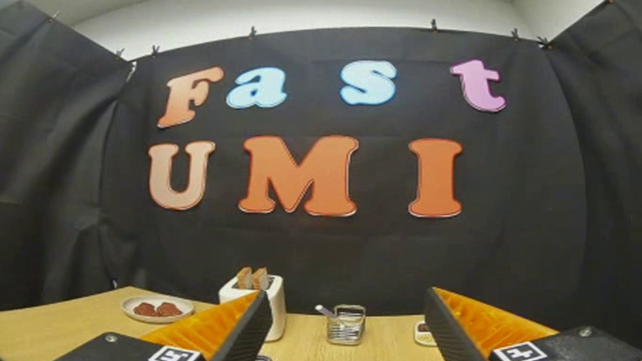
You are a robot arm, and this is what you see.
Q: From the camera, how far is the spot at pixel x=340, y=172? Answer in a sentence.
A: The z-distance from the camera to the spot at pixel x=340, y=172 is 92 cm.
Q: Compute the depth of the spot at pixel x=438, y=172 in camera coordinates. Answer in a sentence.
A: The z-distance from the camera to the spot at pixel x=438, y=172 is 88 cm.
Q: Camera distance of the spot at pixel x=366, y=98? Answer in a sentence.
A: The spot at pixel x=366, y=98 appears at a camera distance of 95 cm.
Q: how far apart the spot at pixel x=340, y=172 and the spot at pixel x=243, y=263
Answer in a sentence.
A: The spot at pixel x=340, y=172 and the spot at pixel x=243, y=263 sit about 45 cm from each other.
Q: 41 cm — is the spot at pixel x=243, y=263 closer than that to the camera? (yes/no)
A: No
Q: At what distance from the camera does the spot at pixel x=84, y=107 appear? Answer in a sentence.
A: Measured from the camera, the spot at pixel x=84, y=107 is 91 cm away.
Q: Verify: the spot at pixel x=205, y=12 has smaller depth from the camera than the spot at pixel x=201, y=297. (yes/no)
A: No
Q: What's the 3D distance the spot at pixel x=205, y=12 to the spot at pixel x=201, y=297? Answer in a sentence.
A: From the spot at pixel x=205, y=12 to the spot at pixel x=201, y=297 it is 178 cm.
